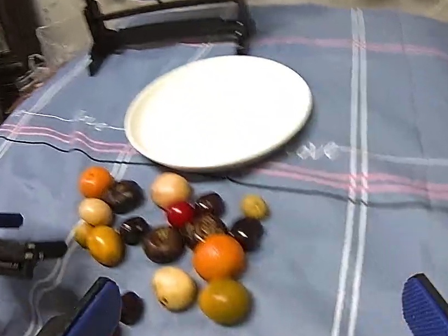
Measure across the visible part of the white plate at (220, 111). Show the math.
Actual span ≈ 25.9 cm
Opposite edges: (124, 128), (311, 97)
Apparent span = √((311 - 124)² + (128 - 97)²) = 190 px
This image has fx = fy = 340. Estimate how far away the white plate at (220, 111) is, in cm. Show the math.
Distance from the camera = focal length · actual span / apparent span = 340 · 25.9 / 190 = 46.3 cm
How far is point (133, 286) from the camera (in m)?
0.309
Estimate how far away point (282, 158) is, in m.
0.408
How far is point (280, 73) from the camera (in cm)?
50.0
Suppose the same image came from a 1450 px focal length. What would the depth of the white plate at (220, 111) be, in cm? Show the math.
Distance from the camera = focal length · actual span / apparent span = 1450 · 25.9 / 190 = 197.7 cm
